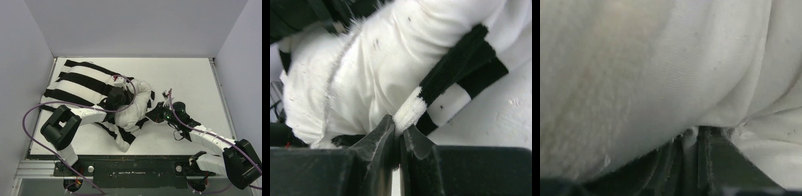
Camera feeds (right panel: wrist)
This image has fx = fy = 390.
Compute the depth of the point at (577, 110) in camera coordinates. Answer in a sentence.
The distance from the camera to the point at (577, 110) is 80 millimetres.

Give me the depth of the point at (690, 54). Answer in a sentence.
The depth of the point at (690, 54) is 99 millimetres.

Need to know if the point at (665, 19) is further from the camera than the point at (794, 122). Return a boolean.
False

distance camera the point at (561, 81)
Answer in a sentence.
The scene depth at the point at (561, 81) is 75 millimetres.

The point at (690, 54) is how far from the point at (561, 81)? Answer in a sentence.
The point at (690, 54) lies at a distance from the point at (561, 81) of about 36 millimetres.

